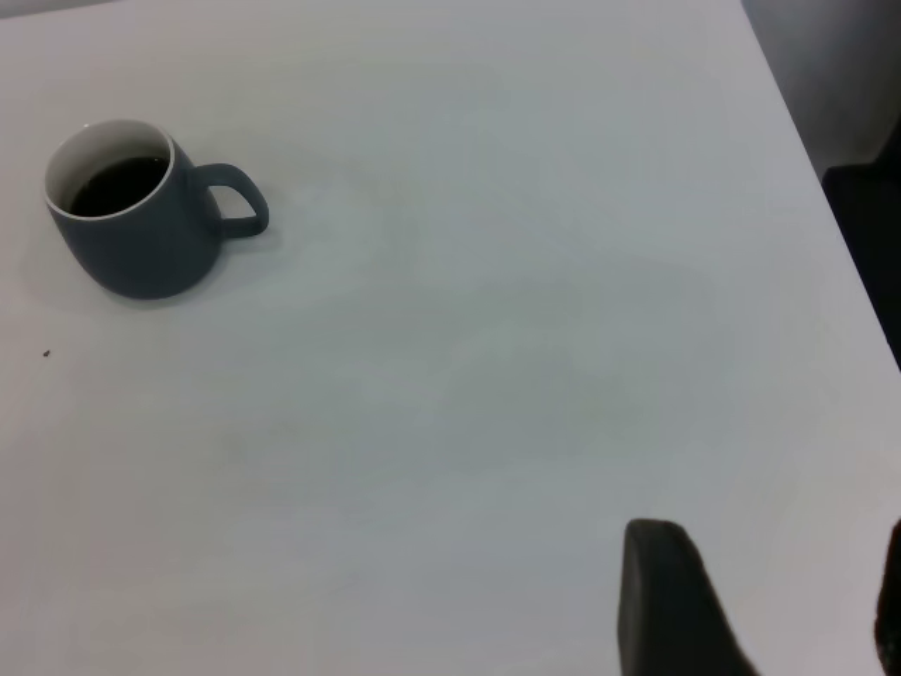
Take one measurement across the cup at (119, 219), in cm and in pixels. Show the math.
Physical span ~ 9.2 cm
Opposite edges: (75, 255), (192, 163)
Span in pixels = sqrt((192 - 75)**2 + (255 - 163)**2) = 149 px
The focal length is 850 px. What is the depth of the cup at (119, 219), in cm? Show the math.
Depth = focal length * physical span / span in pixels = 850 * 9.2 / 149 = 52.5 cm
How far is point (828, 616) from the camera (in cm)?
44.5
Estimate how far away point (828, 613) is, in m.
0.446
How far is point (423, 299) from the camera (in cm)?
55.2
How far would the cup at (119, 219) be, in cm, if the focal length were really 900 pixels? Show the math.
Depth = focal length * physical span / span in pixels = 900 * 9.2 / 149 = 55.6 cm
